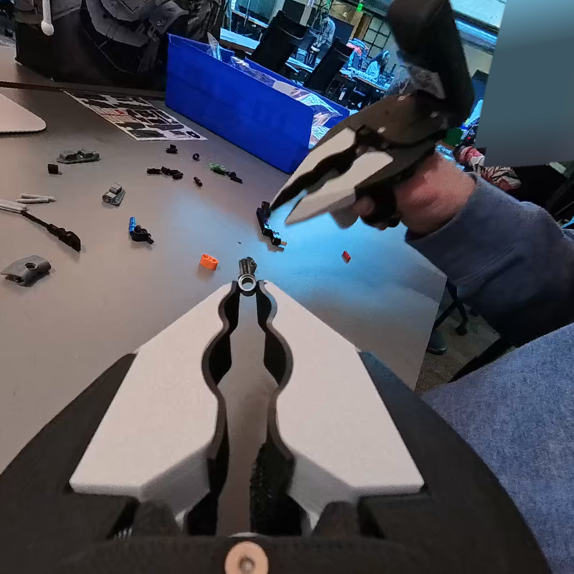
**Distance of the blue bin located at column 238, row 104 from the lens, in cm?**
The range from the camera to the blue bin located at column 238, row 104 is 59.6 cm.

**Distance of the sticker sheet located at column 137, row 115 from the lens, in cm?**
The range from the camera to the sticker sheet located at column 137, row 115 is 55.3 cm.

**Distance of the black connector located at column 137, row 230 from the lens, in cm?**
The range from the camera to the black connector located at column 137, row 230 is 29.5 cm.

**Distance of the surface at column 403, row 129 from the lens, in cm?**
The range from the camera to the surface at column 403, row 129 is 32.9 cm.

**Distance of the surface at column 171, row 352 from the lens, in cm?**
The range from the camera to the surface at column 171, row 352 is 9.0 cm.

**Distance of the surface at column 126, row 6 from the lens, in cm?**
The range from the camera to the surface at column 126, row 6 is 56.9 cm.

